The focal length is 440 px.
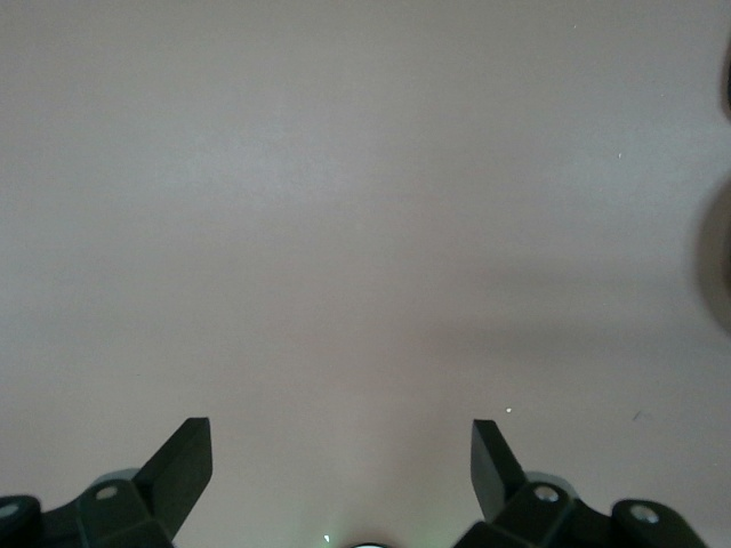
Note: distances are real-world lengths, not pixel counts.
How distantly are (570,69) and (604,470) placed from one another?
1.934 feet

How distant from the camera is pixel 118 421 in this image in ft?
2.358

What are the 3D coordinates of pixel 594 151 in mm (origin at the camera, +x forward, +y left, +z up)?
(605, -310, 176)

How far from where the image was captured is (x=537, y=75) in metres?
0.595

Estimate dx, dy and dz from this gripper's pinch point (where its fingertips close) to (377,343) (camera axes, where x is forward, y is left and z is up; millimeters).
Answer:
(502, -23, -34)

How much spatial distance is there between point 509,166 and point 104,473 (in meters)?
0.810

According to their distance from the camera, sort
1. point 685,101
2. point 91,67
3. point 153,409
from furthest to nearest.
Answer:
point 153,409 → point 91,67 → point 685,101

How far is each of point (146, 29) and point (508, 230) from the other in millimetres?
588

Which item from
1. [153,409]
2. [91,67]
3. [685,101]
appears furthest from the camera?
[153,409]

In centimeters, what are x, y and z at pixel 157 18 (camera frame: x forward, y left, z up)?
(61.9, 30.0, 36.8)

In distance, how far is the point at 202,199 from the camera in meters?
0.653

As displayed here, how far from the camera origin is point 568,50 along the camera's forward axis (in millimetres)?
588

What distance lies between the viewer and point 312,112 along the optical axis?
0.623 meters

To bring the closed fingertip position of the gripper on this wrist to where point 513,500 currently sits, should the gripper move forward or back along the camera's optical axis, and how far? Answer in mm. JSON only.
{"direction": "back", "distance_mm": 58}

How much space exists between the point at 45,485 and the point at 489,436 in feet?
2.950

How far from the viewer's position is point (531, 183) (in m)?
0.616

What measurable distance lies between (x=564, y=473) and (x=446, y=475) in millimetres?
182

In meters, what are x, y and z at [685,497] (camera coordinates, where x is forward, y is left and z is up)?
(0.669, -0.482, -0.333)

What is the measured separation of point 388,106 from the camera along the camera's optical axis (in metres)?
0.614

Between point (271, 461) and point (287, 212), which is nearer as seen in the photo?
point (287, 212)

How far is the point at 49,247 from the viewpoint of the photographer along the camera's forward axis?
682 millimetres

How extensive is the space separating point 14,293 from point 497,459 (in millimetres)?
832

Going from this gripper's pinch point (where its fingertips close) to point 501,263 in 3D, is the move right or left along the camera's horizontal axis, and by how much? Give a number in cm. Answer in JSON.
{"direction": "right", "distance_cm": 20.1}

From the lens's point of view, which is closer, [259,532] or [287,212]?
[287,212]

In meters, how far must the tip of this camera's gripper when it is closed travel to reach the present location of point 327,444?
0.573

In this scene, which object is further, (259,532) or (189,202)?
(259,532)

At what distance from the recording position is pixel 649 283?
626 millimetres
